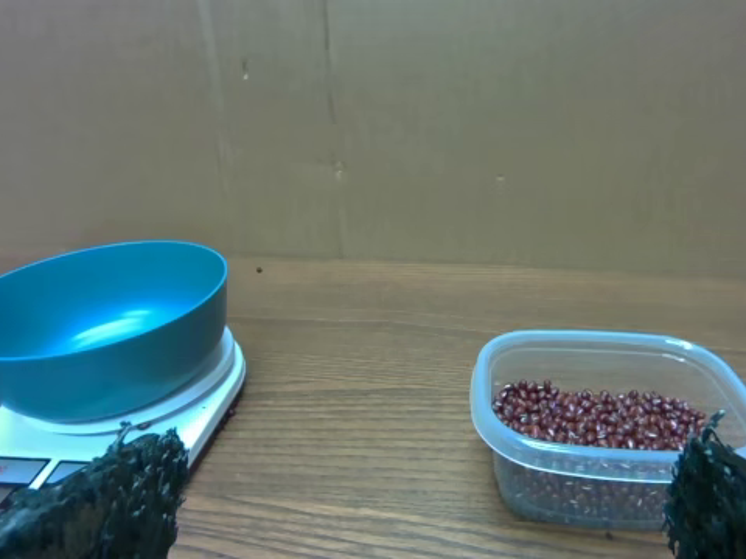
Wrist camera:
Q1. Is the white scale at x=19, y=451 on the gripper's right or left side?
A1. Left

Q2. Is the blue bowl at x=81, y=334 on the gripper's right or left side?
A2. Left

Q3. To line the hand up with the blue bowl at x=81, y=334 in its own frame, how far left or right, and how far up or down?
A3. Left by 10.9 inches; down by 5.2 inches

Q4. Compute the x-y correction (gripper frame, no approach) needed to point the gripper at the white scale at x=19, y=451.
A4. Left by 10.3 inches; down by 6.2 inches

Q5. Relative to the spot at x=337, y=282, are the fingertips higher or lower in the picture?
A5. Lower

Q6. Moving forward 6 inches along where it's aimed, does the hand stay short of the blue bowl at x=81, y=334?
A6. Yes

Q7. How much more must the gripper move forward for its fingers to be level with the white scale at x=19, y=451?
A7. Roughly 6.5 inches

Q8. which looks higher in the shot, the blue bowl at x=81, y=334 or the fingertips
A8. The blue bowl at x=81, y=334

